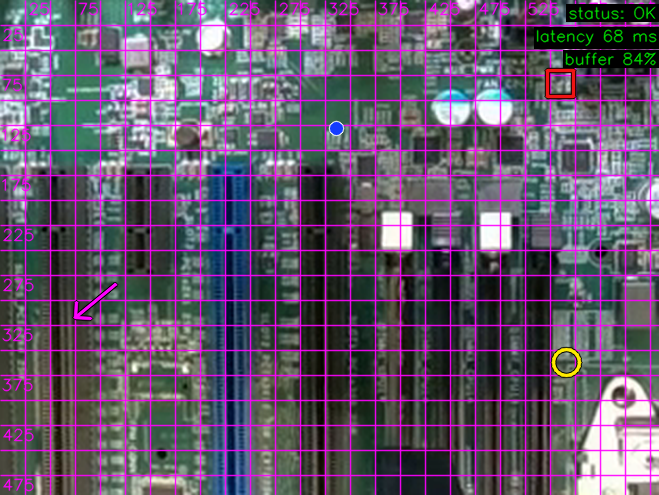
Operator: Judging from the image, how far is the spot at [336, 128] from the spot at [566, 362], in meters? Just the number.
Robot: 0.075
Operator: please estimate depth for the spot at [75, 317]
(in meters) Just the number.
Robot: 0.203
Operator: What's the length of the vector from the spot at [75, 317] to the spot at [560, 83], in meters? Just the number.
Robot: 0.126
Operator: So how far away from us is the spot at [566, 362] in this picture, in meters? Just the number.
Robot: 0.193
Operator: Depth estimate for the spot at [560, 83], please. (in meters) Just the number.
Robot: 0.186
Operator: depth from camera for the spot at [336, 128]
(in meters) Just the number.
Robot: 0.193
